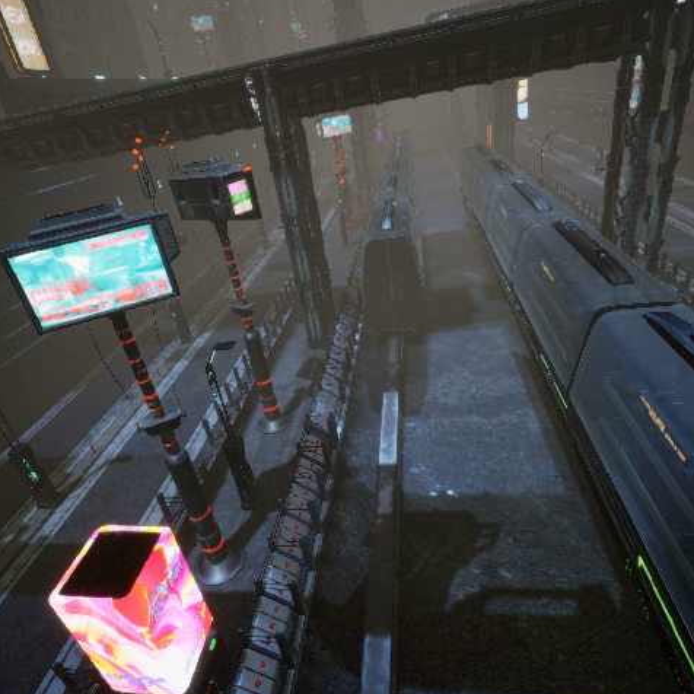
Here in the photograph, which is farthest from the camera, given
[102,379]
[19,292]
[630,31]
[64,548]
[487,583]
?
[102,379]

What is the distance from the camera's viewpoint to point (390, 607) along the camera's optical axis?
11.3 m

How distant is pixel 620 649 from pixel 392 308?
15603 mm

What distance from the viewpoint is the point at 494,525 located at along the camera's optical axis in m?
13.9

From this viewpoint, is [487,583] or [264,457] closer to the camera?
[487,583]

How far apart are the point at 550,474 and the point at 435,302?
1484cm

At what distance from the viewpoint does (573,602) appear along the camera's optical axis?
1165 cm

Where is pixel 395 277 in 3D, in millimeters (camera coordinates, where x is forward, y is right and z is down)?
(22235, 2230, -3240)

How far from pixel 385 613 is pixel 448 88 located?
17.2m

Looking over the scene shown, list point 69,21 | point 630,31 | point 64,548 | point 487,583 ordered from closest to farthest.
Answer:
point 487,583 → point 64,548 → point 630,31 → point 69,21

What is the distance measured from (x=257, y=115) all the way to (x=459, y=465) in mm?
15222

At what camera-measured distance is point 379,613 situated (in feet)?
36.9

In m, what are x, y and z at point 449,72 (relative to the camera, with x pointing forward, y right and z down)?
(16.48, 3.47, -9.41)

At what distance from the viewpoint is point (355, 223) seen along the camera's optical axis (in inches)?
1707

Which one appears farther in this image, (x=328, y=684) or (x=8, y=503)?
(x=8, y=503)

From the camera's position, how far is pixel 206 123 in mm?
18106

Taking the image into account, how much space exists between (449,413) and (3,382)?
18.9 m

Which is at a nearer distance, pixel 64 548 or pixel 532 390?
pixel 64 548

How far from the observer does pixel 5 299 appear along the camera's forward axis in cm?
1967

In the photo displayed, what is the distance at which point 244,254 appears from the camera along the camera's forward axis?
134ft

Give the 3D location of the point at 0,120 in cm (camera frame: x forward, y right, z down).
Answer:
(1778, -1361, -887)

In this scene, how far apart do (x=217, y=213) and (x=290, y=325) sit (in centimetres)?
1253

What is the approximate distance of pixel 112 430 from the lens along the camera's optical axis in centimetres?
1917
